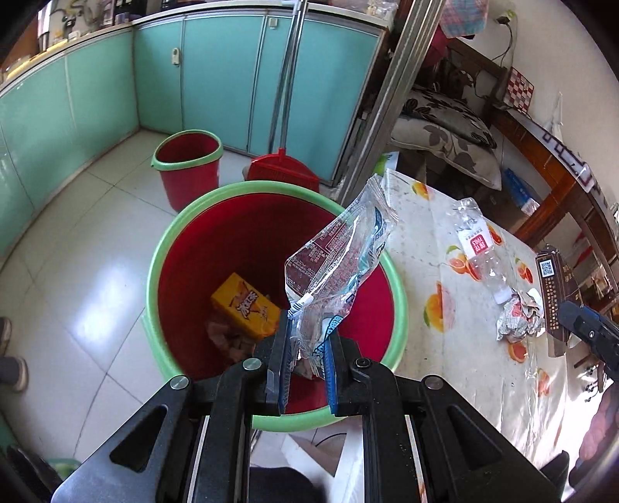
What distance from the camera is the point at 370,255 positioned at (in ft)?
0.373

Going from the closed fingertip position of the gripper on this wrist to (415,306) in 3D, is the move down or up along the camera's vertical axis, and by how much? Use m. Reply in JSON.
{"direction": "down", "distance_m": 0.025}

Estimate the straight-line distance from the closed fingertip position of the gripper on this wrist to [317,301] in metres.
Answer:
0.032

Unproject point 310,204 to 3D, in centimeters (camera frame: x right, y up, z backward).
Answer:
(0.6, 5.8, -27.1)

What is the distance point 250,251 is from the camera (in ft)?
1.047

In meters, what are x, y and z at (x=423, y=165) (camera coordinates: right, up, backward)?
(0.441, 0.333, -0.764)

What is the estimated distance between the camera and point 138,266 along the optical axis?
641 mm

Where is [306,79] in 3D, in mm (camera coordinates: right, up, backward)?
(7, 630, -690)

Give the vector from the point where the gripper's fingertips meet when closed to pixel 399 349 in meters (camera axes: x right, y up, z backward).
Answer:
(0.078, -0.044, -0.044)

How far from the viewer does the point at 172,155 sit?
70.3 centimetres

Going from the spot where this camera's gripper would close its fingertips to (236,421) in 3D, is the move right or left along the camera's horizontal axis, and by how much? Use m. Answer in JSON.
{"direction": "left", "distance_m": 0.018}

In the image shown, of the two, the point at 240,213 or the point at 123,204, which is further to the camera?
the point at 123,204

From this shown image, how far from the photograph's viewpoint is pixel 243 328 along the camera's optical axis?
0.308 metres

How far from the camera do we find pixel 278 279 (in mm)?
374

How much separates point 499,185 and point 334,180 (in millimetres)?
696

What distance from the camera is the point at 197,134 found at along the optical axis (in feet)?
2.320

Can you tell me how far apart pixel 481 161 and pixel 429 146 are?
220mm

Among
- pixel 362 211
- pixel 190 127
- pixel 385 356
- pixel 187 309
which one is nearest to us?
pixel 362 211

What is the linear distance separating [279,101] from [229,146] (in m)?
0.450

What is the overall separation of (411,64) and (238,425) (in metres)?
0.659

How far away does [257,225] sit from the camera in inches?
11.38

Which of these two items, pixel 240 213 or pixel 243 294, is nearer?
pixel 240 213

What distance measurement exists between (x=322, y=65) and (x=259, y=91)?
0.275 meters

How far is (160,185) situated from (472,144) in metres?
1.248

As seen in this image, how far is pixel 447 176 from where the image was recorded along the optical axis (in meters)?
1.146

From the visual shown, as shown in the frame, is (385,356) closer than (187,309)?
Yes

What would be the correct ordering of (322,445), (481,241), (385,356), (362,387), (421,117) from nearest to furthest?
1. (362,387)
2. (385,356)
3. (481,241)
4. (322,445)
5. (421,117)
